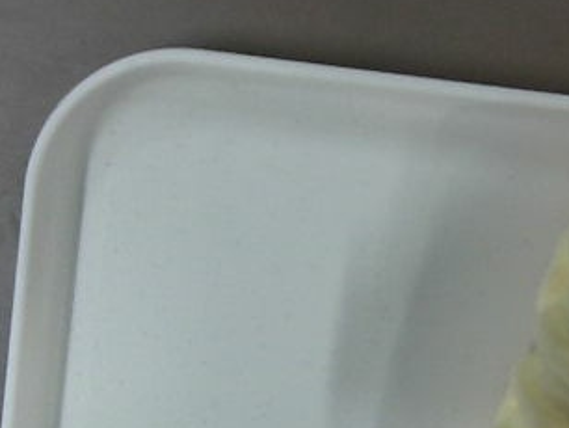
Quick one: depth of the spot at (423,45), in centimeters? Use a full sentence.
Along the camera's viewing axis, the spot at (423,45) is 19.3 cm out.
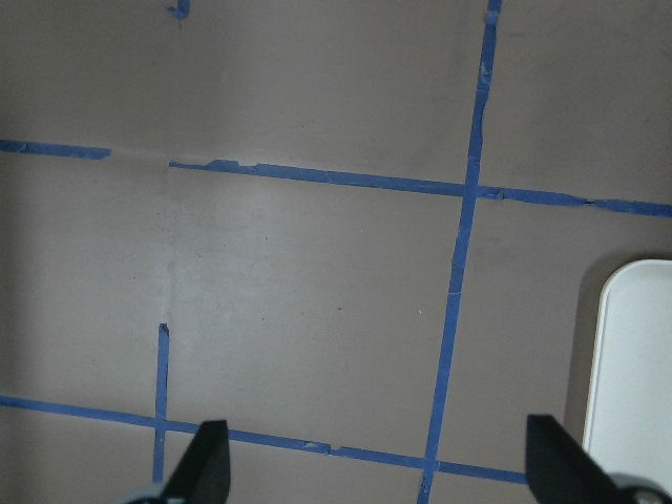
Quick one: depth of the spot at (33,440), in centimeters? Use a full sentence.
Along the camera's viewing axis, the spot at (33,440) is 46.2 cm out.
